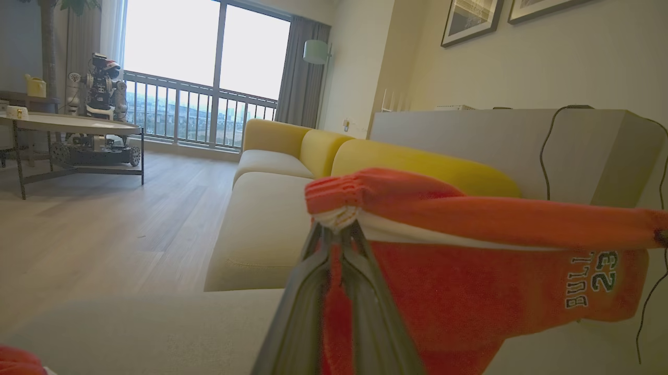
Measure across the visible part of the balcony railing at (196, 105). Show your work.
Actual size ≈ 70.5 cm
Opposite edges: (189, 142), (201, 85)
Apparent size = √((201 - 189)² + (142 - 85)²) = 58 px
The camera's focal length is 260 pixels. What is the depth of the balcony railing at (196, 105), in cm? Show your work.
Distance from the camera = focal length · actual size / apparent size = 260 · 70.5 / 58 = 316.0 cm
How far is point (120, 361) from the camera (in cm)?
29.6
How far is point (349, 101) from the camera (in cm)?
227.3
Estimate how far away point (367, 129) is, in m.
1.863
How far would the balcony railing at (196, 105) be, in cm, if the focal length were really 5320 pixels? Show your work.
Distance from the camera = focal length · actual size / apparent size = 5320 · 70.5 / 58 = 6466.6 cm
